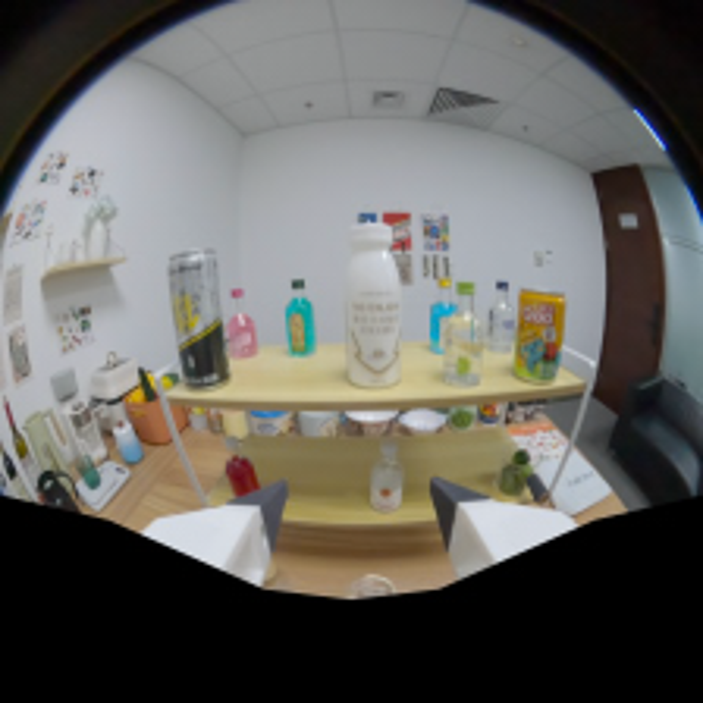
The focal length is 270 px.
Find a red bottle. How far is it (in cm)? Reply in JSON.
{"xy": [240, 472], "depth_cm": 29.4}
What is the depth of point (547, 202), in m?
1.675
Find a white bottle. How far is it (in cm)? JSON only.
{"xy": [375, 293], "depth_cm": 22.9}
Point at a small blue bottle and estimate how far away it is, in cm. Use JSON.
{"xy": [299, 312], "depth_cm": 34.7}
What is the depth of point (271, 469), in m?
0.386
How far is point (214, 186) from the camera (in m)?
1.445
